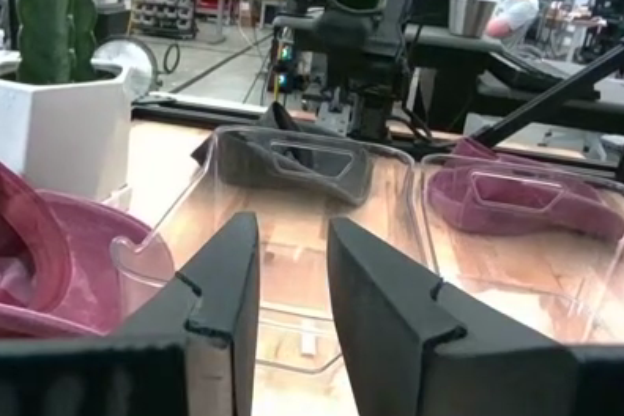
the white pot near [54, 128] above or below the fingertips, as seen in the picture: above
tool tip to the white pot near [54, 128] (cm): 37.2
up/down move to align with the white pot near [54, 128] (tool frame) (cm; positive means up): -7.7
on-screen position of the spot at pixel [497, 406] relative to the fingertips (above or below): below
